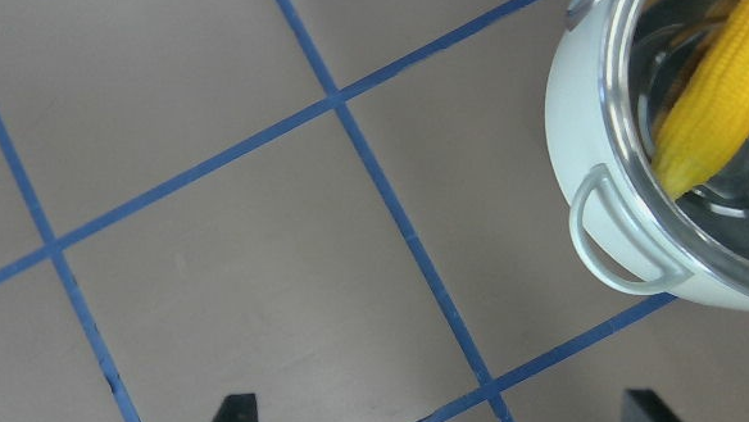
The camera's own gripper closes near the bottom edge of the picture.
The lateral move that lines the hand up with the corn at (741, 77) is 0.19 metres to the right.
The forward offset of the pot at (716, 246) from the gripper's fingertips along the approach axis is 0.13 metres.
Projected onto the approach axis, the distance from the fingertips to the corn at (741, 77) comes to 0.19 metres.
The side offset from the fingertips to the pot works out to 0.15 metres to the right.
From the hand camera's perspective, the corn at (741, 77) is offset from the gripper centerline by 0.10 metres up.
